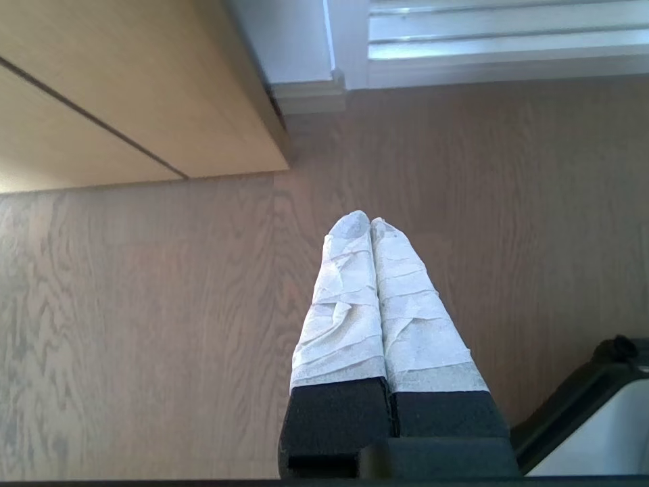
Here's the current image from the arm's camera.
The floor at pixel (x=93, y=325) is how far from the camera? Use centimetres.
It's 65.5 centimetres away.
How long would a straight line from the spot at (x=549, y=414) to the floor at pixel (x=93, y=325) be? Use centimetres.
Best guess: 64.8 centimetres.
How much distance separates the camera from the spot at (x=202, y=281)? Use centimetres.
65.3 centimetres.
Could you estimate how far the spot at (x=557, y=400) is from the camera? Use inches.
22.7 inches from the camera.
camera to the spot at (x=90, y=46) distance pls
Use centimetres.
About 31.0 centimetres from the camera.
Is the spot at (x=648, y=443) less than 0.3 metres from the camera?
No
